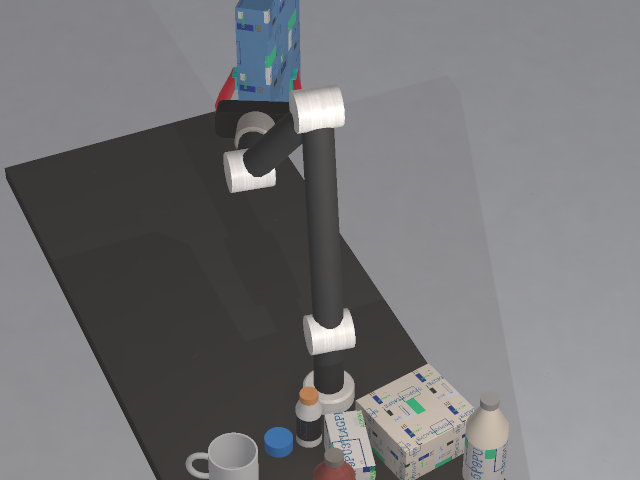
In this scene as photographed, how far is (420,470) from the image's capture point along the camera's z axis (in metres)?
3.122

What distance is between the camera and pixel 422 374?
3.193 m

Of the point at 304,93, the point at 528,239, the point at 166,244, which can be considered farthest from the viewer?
the point at 528,239

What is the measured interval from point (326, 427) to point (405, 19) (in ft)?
7.313

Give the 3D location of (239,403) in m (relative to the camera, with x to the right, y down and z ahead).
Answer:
(-0.134, 0.271, 3.250)

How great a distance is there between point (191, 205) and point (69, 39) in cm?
159.7

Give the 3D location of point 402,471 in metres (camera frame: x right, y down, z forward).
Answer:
(0.131, 0.367, 3.107)

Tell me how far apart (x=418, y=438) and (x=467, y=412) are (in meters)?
0.098

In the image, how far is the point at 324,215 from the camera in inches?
118.76

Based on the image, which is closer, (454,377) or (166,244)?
(166,244)

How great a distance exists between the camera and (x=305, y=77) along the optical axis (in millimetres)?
4975

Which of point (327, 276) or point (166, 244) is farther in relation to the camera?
point (166, 244)

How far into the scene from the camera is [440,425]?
311.0cm

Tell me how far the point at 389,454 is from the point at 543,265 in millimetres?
1422

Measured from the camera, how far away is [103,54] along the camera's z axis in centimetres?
504.5

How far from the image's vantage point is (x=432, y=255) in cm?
448.2

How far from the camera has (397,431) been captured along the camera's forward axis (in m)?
3.100
